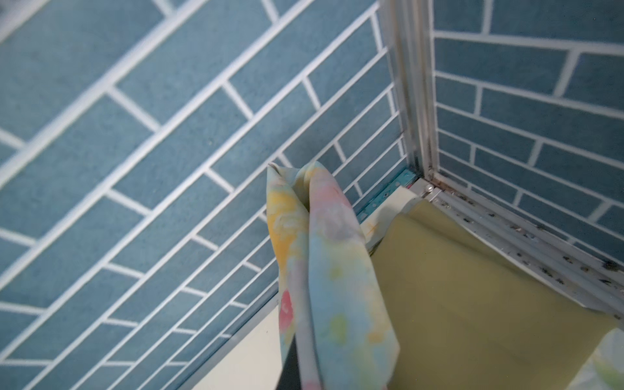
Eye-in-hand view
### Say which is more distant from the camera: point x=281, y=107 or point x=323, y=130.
Point x=323, y=130 sits farther back.

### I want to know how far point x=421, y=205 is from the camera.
Somewhere near 29.6 cm.

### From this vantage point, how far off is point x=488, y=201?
32.8 cm from the camera.

